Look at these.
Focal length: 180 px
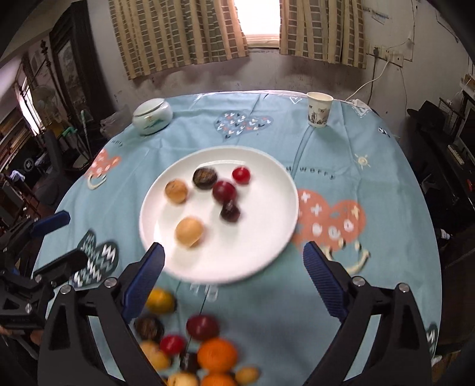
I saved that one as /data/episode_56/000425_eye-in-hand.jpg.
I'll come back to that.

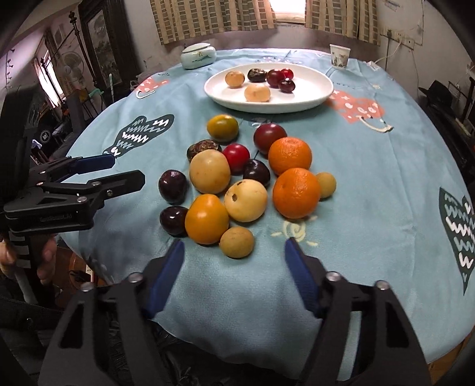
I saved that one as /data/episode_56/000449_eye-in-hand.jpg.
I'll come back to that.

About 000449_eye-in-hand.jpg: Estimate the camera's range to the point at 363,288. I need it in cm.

6.3 centimetres

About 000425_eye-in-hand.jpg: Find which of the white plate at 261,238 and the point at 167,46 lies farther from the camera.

the point at 167,46

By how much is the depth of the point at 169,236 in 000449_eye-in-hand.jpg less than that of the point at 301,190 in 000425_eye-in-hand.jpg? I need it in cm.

14.2 centimetres

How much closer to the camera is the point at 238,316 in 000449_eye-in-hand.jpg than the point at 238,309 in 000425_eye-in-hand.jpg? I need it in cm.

8.5 centimetres

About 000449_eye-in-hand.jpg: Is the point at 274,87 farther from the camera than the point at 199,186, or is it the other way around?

the point at 274,87

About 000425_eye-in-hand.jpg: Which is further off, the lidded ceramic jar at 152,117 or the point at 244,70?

the point at 244,70

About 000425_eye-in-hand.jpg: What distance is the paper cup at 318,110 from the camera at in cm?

38.8 centimetres

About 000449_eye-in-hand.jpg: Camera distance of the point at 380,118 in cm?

24.2 centimetres

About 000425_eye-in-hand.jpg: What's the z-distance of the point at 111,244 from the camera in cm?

28.0 centimetres

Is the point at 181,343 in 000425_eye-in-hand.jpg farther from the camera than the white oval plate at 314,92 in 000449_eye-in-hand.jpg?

no

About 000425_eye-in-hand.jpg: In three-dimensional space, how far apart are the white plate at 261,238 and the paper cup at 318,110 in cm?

34.8 centimetres

